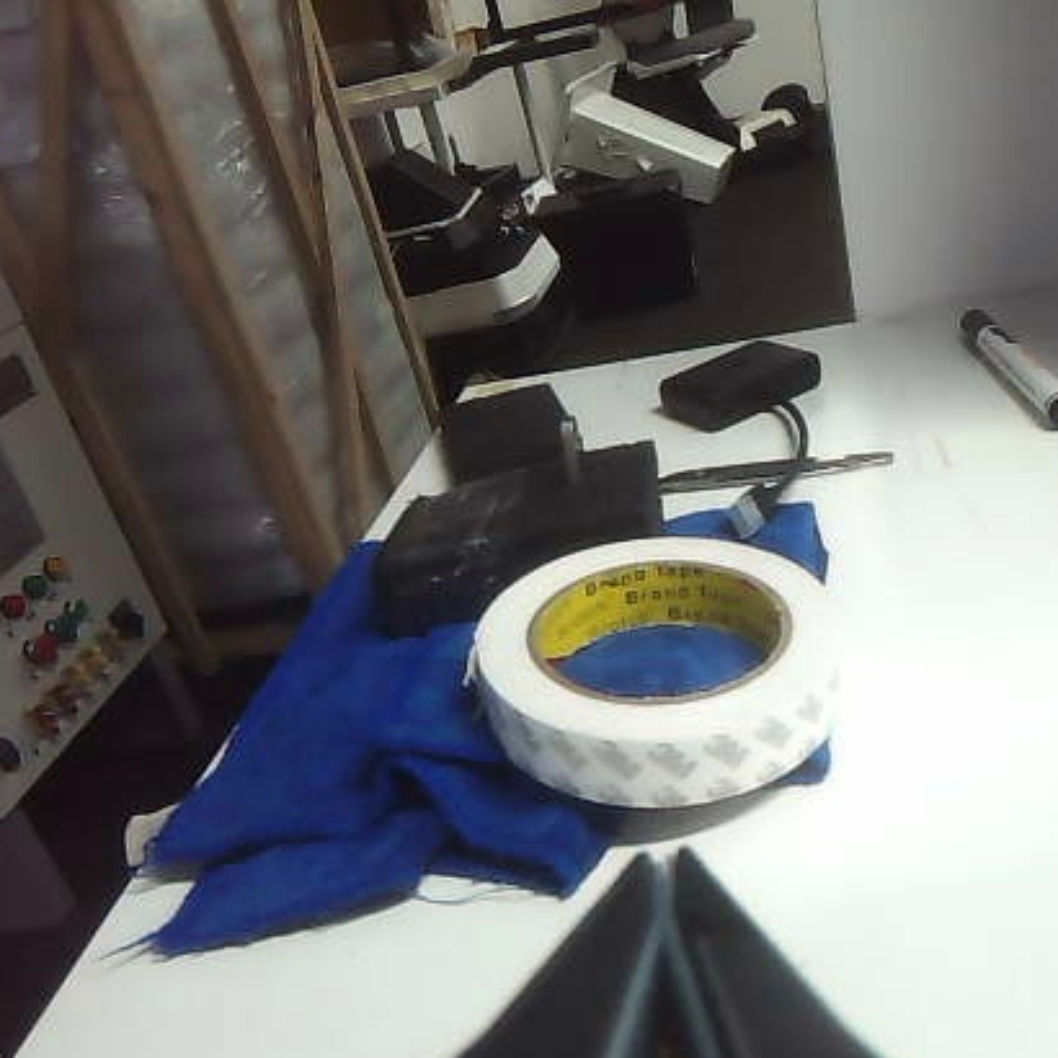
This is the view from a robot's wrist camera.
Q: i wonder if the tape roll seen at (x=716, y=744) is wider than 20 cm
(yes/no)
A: No.
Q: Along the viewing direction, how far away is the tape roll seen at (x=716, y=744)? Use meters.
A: Depth: 0.326 m.
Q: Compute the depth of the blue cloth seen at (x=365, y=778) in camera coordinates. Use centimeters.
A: I'd say 38.3 cm.
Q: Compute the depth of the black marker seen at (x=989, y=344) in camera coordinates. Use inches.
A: Maybe 23.5 in.
